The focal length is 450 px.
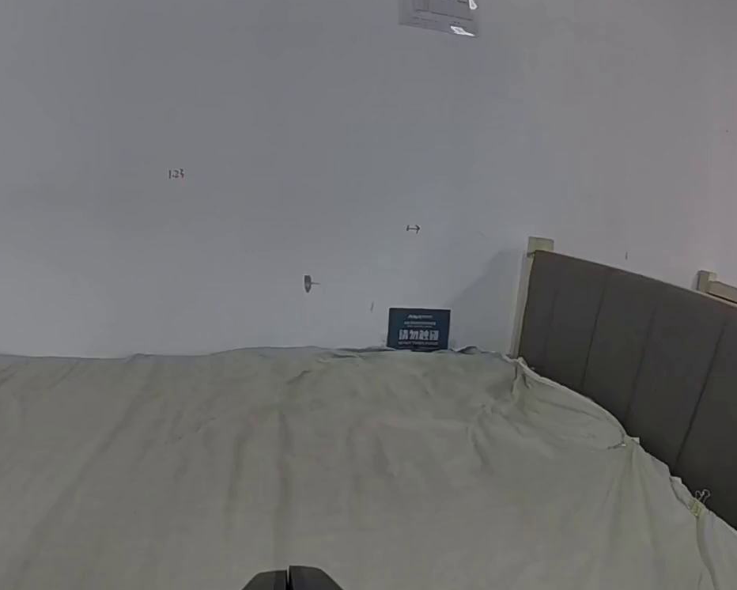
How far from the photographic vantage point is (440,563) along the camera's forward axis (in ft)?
1.432

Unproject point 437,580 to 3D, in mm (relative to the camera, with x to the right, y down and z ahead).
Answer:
(85, 298, 413)

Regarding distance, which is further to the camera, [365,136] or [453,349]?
[453,349]

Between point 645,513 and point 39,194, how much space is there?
57.71 inches

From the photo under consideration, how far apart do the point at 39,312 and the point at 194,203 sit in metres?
0.541

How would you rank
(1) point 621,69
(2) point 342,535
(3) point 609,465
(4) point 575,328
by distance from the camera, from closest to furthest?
(2) point 342,535 < (3) point 609,465 < (4) point 575,328 < (1) point 621,69

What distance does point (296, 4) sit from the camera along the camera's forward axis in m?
1.033

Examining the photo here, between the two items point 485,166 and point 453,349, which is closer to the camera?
point 485,166

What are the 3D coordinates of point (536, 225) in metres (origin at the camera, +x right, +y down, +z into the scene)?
(0.493, -0.213, 1.275)

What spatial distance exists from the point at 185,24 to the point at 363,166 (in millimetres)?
601

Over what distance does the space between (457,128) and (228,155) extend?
1.976ft

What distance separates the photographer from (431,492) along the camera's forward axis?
570 mm

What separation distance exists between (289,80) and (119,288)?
701 mm

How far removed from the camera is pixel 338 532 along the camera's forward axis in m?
0.476

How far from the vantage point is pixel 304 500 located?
20.92 inches

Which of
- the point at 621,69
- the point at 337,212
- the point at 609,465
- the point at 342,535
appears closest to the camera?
the point at 342,535

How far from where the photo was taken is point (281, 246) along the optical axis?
114.3 centimetres

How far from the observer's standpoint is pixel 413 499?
1.809 feet

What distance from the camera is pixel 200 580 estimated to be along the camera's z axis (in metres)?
0.374

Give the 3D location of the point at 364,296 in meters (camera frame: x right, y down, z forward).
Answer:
(-0.009, 0.005, 1.214)

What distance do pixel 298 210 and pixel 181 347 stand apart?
1.574 ft

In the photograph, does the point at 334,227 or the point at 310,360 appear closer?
the point at 310,360

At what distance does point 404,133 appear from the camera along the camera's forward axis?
1154mm
